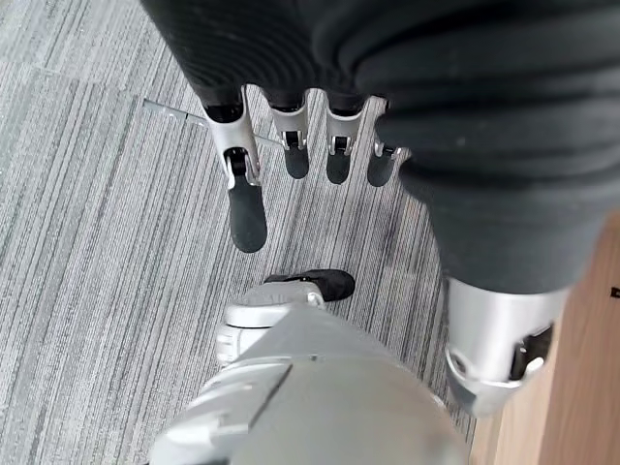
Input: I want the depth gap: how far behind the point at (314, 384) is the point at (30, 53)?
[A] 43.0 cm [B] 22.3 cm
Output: A
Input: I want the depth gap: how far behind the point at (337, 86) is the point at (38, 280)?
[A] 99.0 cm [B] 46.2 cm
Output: B
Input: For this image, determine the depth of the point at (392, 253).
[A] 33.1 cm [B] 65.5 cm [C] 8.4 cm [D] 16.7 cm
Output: B
